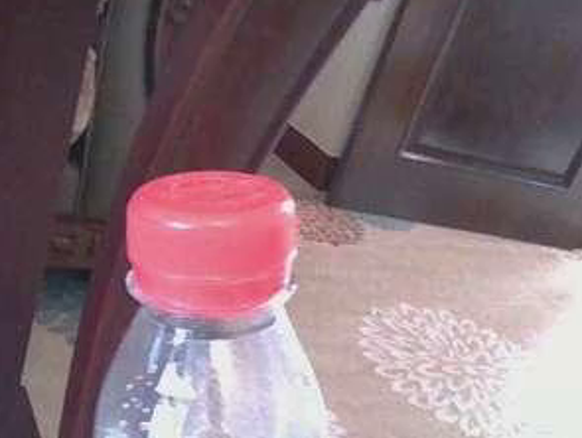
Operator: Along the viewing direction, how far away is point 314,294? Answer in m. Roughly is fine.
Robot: 1.58 metres
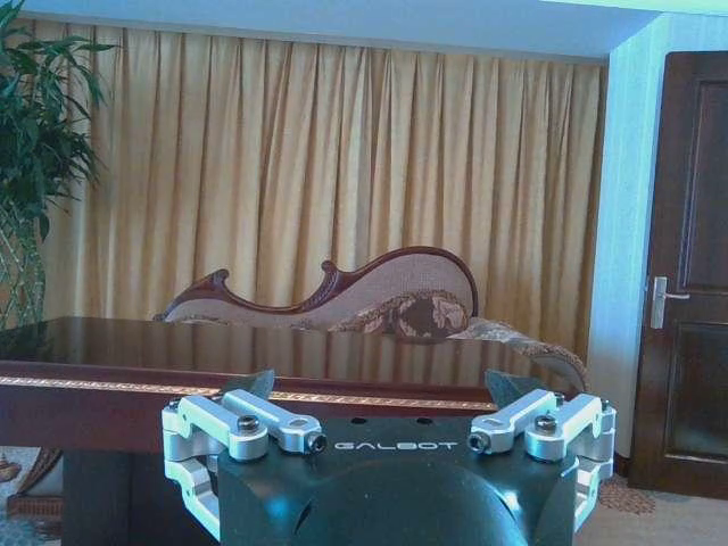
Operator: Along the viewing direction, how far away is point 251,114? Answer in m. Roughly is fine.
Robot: 2.84 metres
